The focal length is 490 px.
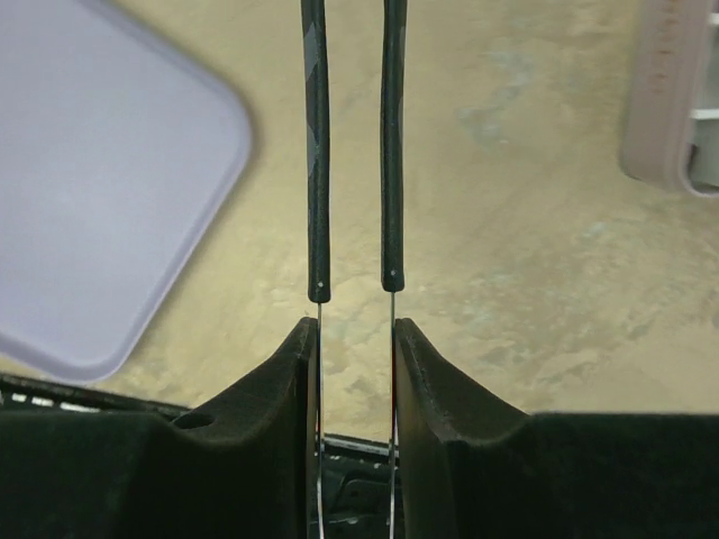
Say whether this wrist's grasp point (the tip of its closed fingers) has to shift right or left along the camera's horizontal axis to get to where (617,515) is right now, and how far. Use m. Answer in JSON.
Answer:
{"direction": "right", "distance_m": 0.016}

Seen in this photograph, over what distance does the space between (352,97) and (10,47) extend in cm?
18.3

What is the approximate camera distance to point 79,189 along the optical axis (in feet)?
0.942

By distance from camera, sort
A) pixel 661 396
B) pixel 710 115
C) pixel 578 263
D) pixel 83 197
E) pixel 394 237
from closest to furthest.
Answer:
pixel 394 237 → pixel 710 115 → pixel 83 197 → pixel 578 263 → pixel 661 396

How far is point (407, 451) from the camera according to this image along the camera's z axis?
0.099 m

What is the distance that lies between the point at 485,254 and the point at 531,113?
0.308 feet

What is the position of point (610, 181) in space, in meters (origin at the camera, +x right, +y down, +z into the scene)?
(0.167, -0.059, 0.323)

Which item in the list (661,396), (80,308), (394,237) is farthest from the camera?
(661,396)

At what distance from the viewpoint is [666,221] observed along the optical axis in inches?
13.31

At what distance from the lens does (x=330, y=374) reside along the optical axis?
35.5cm

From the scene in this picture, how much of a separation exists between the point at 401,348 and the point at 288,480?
45 mm

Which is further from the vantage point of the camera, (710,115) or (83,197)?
(83,197)

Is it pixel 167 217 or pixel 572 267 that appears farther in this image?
pixel 572 267

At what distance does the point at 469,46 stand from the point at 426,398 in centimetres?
25.6

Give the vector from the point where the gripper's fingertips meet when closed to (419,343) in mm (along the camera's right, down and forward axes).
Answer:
(15, 0, -32)

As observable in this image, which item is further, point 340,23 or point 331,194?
point 331,194

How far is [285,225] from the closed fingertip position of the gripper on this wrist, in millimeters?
175

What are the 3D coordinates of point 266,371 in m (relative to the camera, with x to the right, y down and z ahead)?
(-0.019, 0.021, 0.100)

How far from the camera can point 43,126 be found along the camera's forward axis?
10.73 inches

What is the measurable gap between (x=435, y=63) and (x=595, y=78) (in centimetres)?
10.2

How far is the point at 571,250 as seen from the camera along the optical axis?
339 mm

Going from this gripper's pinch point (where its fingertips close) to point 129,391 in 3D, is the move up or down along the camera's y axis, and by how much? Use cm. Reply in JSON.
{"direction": "down", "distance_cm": 6.8}

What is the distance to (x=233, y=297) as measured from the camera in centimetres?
32.5

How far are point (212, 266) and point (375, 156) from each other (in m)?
0.125

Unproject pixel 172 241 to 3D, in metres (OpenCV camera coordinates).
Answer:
(-0.116, -0.017, 0.304)

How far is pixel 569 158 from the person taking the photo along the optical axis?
12.38 inches

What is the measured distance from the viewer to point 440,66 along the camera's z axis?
0.941 ft
